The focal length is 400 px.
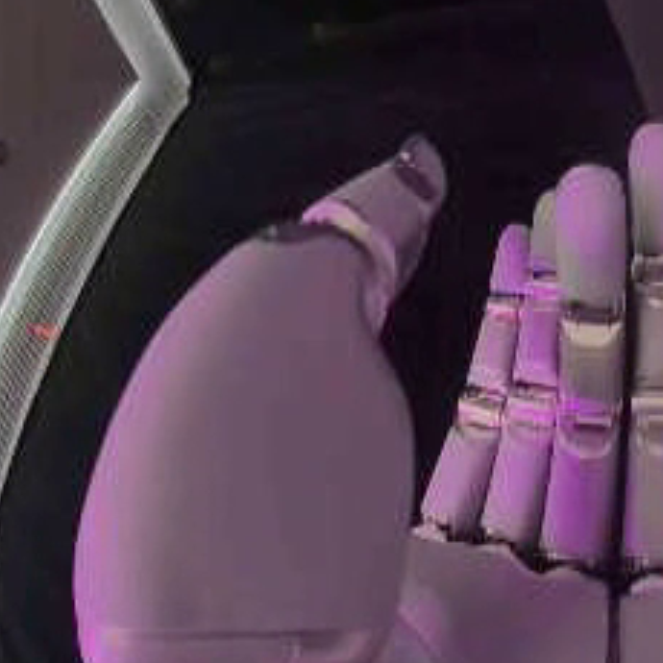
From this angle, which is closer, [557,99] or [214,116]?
[557,99]

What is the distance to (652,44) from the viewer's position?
311 mm

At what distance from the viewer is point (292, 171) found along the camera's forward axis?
1.193 meters

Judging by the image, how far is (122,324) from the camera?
4.299 ft

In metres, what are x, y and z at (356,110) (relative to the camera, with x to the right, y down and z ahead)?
(0.065, -0.564, 1.184)

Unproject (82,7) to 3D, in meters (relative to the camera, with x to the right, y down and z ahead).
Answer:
(-1.164, -1.115, 1.363)

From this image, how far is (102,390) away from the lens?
120.9cm

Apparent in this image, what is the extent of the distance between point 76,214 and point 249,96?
2.789 ft

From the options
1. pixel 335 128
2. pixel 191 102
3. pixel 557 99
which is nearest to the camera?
pixel 557 99

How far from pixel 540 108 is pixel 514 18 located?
0.411 meters

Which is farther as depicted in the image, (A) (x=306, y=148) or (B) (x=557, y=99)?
(A) (x=306, y=148)

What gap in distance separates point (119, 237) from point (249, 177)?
696mm

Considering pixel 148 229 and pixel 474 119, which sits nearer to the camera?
pixel 474 119

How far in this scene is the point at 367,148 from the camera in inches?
42.91

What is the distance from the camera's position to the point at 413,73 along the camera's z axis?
1.144 meters

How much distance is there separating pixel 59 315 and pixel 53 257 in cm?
19.3

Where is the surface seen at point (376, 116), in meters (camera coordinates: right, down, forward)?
(0.125, -0.527, 1.132)

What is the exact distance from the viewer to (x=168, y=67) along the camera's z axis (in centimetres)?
170.0

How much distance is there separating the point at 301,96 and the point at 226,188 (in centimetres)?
38.7

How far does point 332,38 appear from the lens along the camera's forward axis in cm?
144.9

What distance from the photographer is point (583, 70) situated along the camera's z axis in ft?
2.794

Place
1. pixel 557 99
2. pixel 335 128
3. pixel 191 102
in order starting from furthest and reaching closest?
pixel 191 102
pixel 335 128
pixel 557 99

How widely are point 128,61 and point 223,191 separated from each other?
2.967ft
